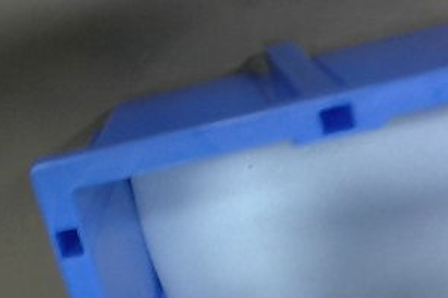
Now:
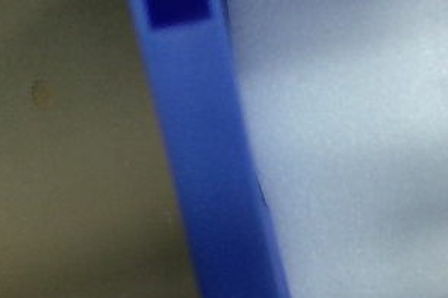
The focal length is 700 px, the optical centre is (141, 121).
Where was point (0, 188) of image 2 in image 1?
[4, 279]
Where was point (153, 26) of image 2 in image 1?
[63, 257]
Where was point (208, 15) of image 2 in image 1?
[83, 253]
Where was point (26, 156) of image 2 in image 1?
[19, 260]
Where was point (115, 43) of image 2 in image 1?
hidden
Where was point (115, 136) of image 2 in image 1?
hidden
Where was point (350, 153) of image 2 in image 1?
[208, 259]
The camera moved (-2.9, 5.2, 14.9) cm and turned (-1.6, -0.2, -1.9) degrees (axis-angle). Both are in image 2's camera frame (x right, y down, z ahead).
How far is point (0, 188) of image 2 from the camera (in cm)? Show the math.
Same point in image 1: (4, 279)
Lens distortion: small
Without the rotation = (4, 279) rotated by (1.6, 0.2, 1.9) degrees = (3, 254)
Parallax in y = 254 - 188 = 66 px
Pixels from centre = 254 - 121 = 133 px
Depth = (focal length * move down - pixels from centre * move ahead) / parallax = (700 * 5.2 - 133 * 14.9) / 66 = (3640 - 1981.7) / 66 = 1658.3 / 66 = 25.1 cm
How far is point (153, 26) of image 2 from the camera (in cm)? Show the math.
Same point in image 1: (63, 257)
Lens distortion: small
Without the rotation = (63, 257) rotated by (1.6, 0.2, 1.9) degrees = (62, 234)
Parallax in y = 234 - 26 = 208 px
Pixels from centre = 234 - 121 = 113 px
Depth = (focal length * move down - pixels from centre * move ahead) / parallax = (700 * 5.2 - 113 * 14.9) / 208 = (3640 - 1683.7) / 208 = 1956.3 / 208 = 9.4 cm
